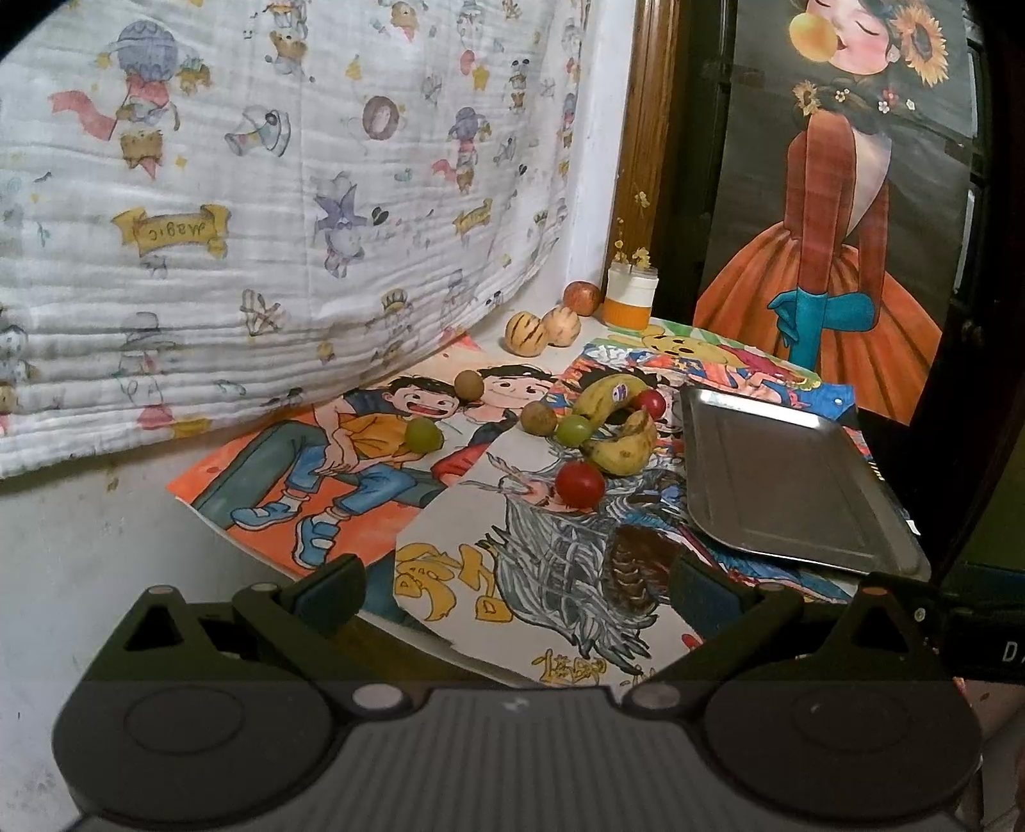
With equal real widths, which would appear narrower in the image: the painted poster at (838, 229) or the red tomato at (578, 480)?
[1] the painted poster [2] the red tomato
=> 1
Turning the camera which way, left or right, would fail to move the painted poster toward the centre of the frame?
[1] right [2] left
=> 2
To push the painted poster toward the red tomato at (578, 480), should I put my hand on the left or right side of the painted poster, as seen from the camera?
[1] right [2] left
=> 1
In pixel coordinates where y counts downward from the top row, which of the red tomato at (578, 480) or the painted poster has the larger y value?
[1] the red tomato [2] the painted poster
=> 1
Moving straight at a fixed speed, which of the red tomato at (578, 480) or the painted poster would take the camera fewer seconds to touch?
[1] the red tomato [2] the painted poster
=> 1
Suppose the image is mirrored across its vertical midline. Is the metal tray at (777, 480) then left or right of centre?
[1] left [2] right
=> 1
